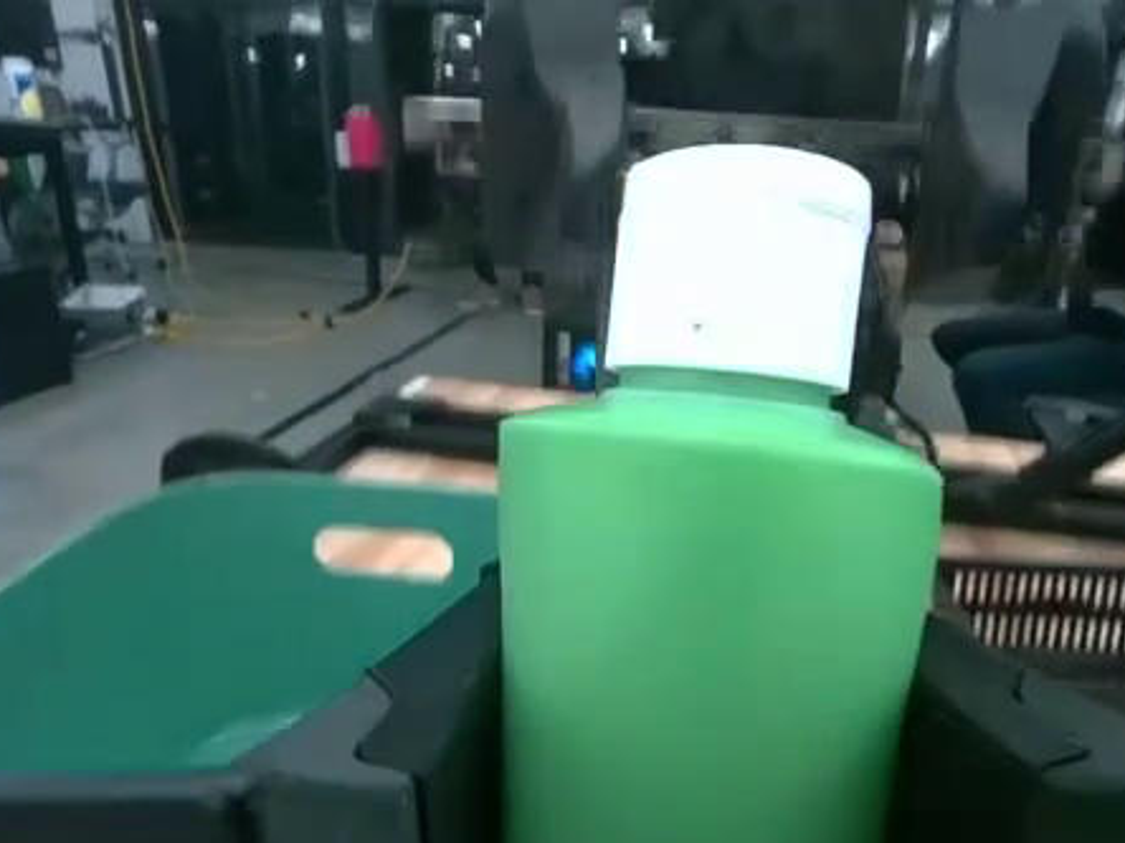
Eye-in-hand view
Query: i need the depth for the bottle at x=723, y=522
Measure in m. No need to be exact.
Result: Approximately 0.07 meters
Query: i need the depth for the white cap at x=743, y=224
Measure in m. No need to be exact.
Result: Approximately 0.08 meters
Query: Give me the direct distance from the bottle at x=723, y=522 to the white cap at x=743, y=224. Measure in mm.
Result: Approximately 30 millimeters
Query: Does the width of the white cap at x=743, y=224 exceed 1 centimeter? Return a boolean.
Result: True
